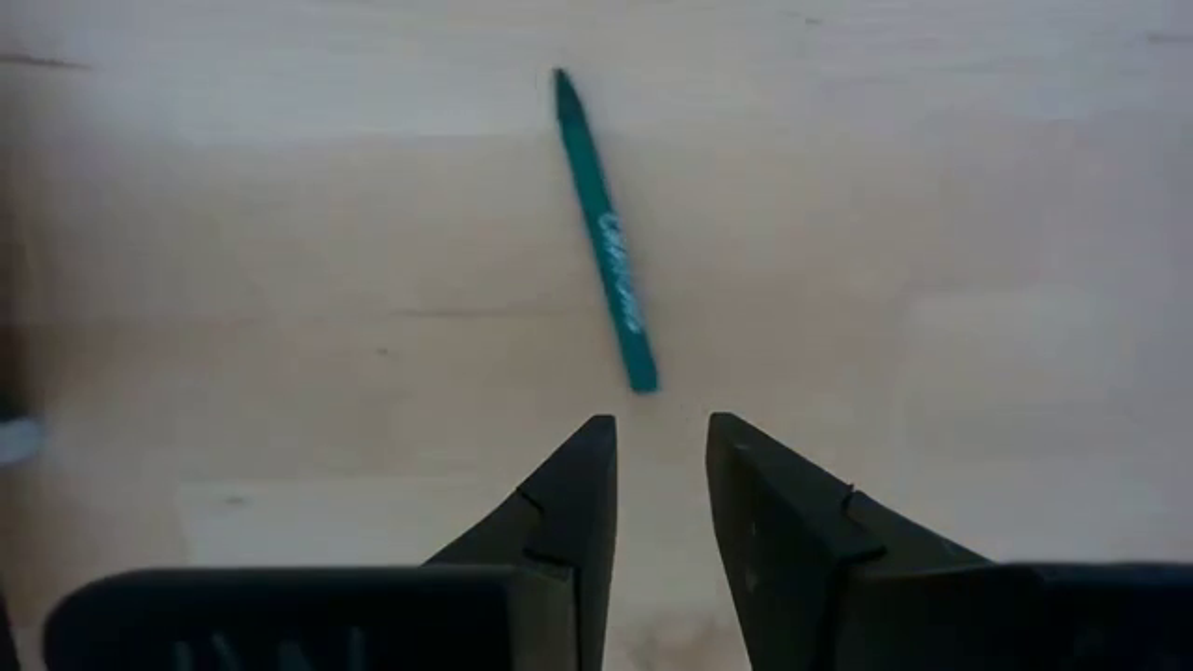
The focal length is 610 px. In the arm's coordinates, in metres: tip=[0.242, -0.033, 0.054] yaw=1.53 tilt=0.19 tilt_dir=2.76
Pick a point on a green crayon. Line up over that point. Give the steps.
Green crayon: at (603, 228)
Where the gripper would land: (624, 371)
Gap right in the image ~ -0.006 m
Gap up in the image ~ 0.040 m
Image right, in the arm's axes = (cos(yaw), sin(yaw)) = (cos(1.53), sin(1.53)) = (0.041, 0.999)
Image up, in the arm's axes = (-sin(yaw), cos(yaw)) = (-0.999, 0.041)
Move = gap right * image right + gap up * image up = -0.006 * (0.041, 0.999) + 0.040 * (-0.999, 0.041) = (-0.040, -0.004) m
Target = tip + move = (0.242, -0.033) + (-0.040, -0.004) = (0.202, -0.037) m
Distance to move = sqrt((-0.040)**2 + (-0.004)**2) = 0.040 m
Lined up to begin with (within 0.02 m)? 0.040 >= 0.02, so no
